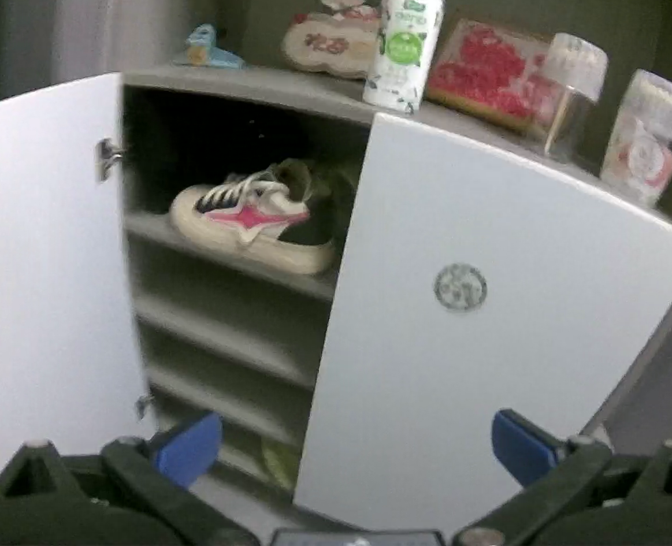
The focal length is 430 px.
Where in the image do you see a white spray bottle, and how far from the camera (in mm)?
[405, 41], 402 mm

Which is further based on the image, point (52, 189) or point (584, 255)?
point (52, 189)

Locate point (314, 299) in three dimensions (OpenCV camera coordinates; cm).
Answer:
(-4.1, 5.0, 81.1)

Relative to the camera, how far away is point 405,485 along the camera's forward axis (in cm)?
64.5

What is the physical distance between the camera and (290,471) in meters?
0.791

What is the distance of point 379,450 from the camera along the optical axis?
2.030ft

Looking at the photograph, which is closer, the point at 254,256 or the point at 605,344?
the point at 605,344

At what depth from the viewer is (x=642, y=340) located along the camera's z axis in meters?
0.406

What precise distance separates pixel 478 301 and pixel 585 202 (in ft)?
0.530

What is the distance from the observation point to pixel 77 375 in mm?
610

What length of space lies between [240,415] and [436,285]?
49.2 centimetres

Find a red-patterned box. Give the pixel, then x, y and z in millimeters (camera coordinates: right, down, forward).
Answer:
(485, 73), at (199, -280, 522)

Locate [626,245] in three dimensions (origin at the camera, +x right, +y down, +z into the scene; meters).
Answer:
(0.296, -0.035, 0.368)

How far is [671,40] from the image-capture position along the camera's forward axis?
0.439m

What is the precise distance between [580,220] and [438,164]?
0.504ft

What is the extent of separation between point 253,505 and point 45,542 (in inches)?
42.25

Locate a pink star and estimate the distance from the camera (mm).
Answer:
(252, 223), 537 mm

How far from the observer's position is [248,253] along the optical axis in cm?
55.3

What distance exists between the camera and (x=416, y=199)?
1.400 feet

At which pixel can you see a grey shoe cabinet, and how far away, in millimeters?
(246, 81), 480 millimeters

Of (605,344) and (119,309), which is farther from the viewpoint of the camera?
(119,309)
